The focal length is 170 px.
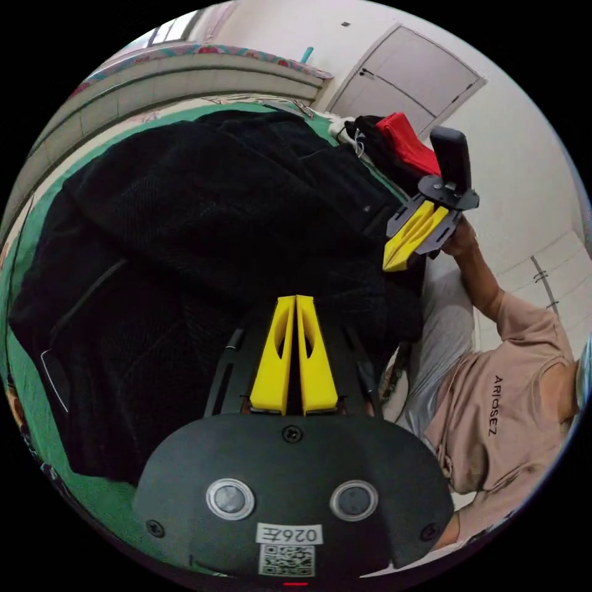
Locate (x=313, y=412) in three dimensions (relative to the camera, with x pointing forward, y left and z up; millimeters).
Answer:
(60, -6, -44)

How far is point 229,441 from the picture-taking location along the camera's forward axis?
0.137 feet

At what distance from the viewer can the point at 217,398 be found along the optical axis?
62 mm

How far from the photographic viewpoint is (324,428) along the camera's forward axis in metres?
0.047

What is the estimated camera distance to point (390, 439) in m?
0.041

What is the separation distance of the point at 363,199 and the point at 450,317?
11.84 inches

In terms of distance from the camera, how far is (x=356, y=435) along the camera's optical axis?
0.145ft

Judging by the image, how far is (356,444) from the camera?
0.042 m

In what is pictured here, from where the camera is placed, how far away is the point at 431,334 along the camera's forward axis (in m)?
0.280

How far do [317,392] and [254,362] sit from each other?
0.031 m

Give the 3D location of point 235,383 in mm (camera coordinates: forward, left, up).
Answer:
(67, 27, -35)

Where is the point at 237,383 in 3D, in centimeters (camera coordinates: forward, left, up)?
(6.7, 2.6, -3.5)

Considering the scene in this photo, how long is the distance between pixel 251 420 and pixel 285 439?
0.013m

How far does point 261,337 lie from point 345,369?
4.6cm

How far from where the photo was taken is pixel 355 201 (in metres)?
0.306

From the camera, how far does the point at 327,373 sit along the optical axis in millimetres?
73

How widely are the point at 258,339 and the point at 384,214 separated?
403 mm

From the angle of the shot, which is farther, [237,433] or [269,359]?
[269,359]

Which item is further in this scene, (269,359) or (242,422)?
(269,359)
